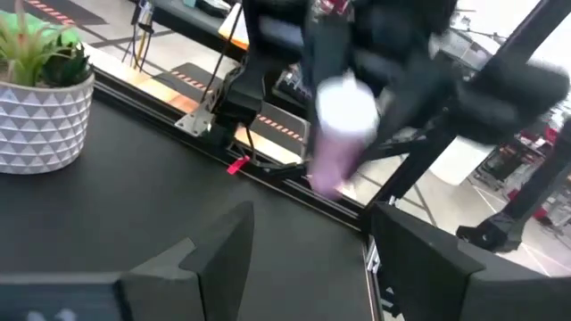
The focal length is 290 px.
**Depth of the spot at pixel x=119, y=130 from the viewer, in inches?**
19.7

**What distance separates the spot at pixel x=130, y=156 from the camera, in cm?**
46.6

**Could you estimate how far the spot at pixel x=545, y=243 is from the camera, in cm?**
395.0

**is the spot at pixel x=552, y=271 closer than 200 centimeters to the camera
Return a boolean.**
false

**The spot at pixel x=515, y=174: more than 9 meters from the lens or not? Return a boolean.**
false

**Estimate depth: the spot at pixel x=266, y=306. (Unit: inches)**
14.7

